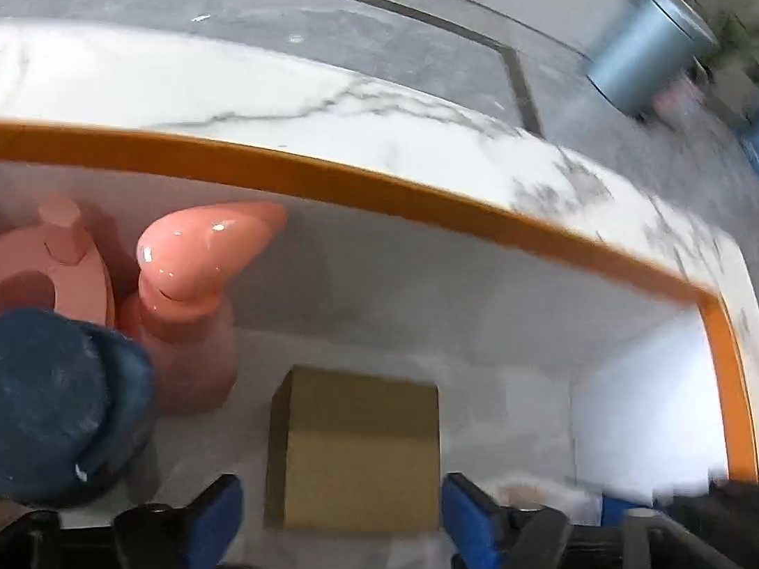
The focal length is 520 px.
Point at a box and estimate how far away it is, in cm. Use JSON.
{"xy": [352, 441], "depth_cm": 18.1}
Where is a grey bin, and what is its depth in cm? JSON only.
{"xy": [661, 35], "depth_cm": 100.8}
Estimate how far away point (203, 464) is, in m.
0.20
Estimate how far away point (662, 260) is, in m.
0.37
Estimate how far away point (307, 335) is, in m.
0.23
